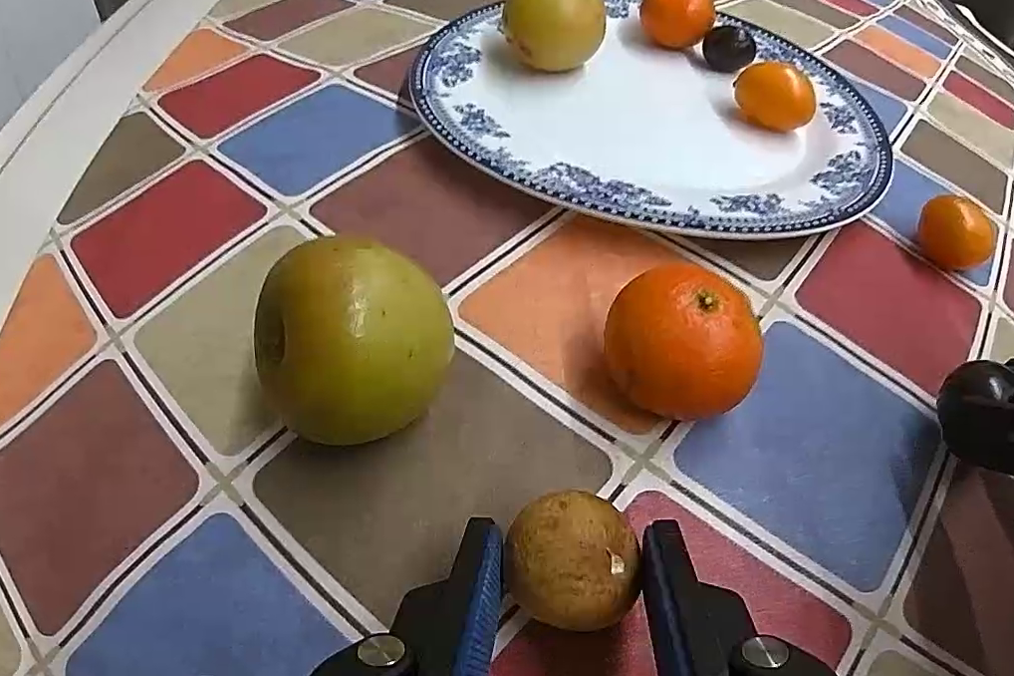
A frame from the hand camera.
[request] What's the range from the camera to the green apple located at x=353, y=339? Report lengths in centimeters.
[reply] 12 centimeters.
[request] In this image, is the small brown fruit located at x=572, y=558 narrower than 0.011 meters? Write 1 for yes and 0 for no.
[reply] 0
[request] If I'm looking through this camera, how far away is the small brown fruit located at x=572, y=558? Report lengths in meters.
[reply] 0.11 meters.
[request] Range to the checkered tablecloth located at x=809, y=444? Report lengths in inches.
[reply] 6 inches.
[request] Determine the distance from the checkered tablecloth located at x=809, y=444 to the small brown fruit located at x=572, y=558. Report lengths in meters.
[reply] 0.09 meters.
